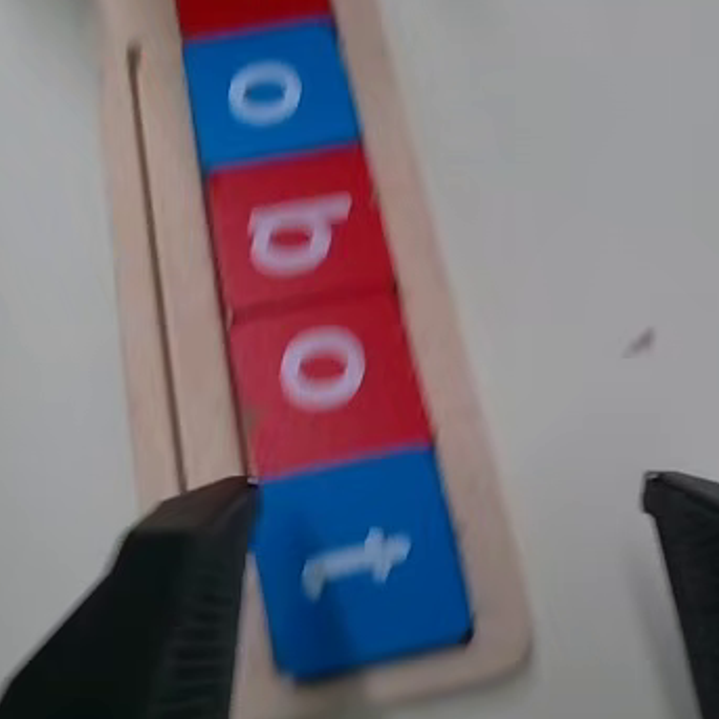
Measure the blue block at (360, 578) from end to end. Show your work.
Real span: about 3.1 cm
Endpoints: (334, 465), (379, 661)
Span in the image = sqrt((379 - 334)^2 + (661 - 465)^2) = 201 px
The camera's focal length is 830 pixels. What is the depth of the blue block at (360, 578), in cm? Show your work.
Depth = focal length * real span / span in the image = 830 * 3.1 / 201 = 12.8 cm
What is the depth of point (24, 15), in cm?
16.7
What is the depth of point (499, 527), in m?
0.13
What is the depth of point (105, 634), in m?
0.07
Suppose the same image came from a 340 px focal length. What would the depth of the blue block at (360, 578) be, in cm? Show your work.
Depth = focal length * real span / span in the image = 340 * 3.1 / 201 = 5.2 cm
